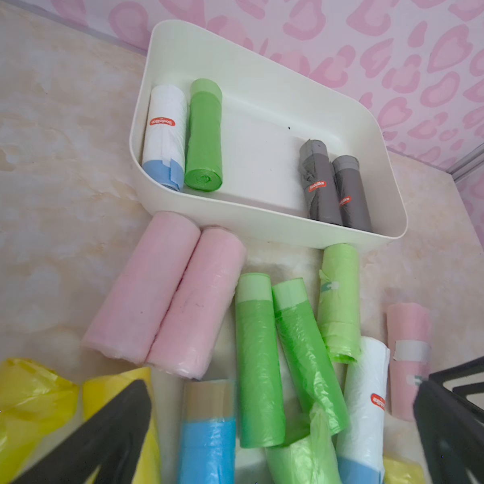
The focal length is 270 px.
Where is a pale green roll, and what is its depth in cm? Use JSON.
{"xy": [336, 308], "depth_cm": 31.3}
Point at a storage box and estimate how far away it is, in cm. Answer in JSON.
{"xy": [280, 109], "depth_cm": 46.2}
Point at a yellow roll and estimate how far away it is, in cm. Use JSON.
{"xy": [100, 389], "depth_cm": 19.2}
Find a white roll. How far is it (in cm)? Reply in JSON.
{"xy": [167, 113], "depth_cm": 31.3}
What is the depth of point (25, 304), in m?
0.224
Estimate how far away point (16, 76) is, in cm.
29.9
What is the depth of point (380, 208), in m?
0.423
